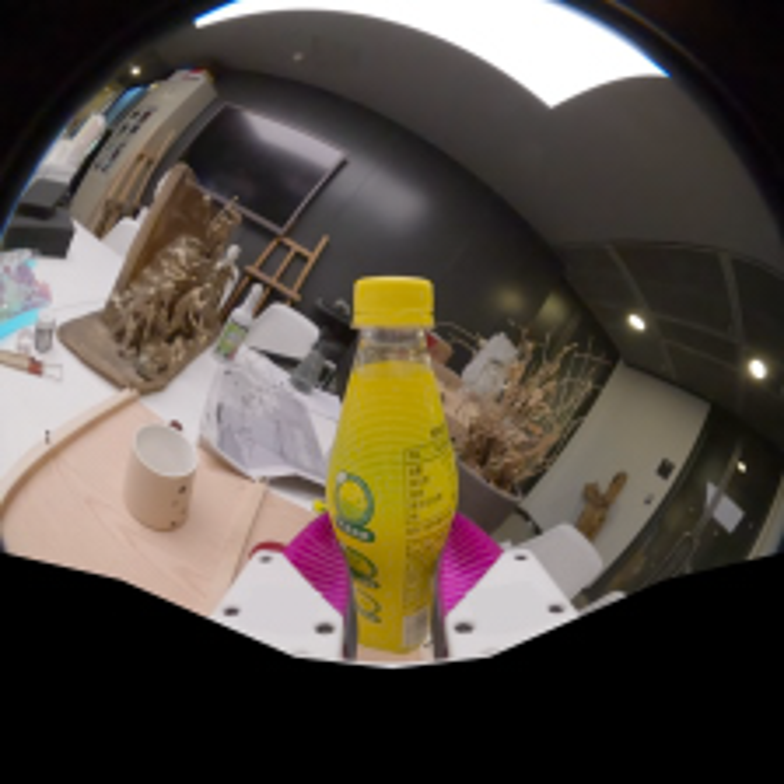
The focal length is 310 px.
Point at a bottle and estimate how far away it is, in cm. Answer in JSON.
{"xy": [393, 474], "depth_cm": 10.0}
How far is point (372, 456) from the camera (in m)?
0.101
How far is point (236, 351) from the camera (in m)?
0.754
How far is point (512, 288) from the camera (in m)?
2.663
